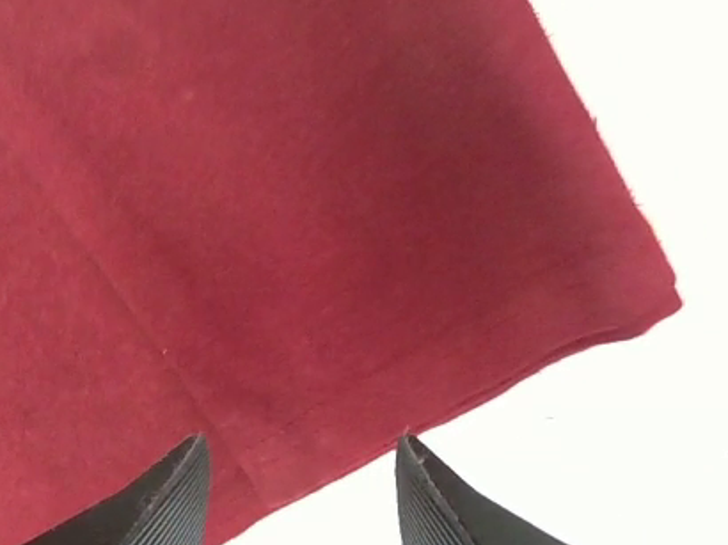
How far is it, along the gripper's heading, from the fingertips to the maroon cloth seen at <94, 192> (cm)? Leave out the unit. 7.9
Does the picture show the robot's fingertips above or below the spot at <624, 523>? above
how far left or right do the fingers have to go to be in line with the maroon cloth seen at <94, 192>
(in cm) left 5.8
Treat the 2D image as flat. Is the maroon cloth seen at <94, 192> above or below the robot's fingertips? above
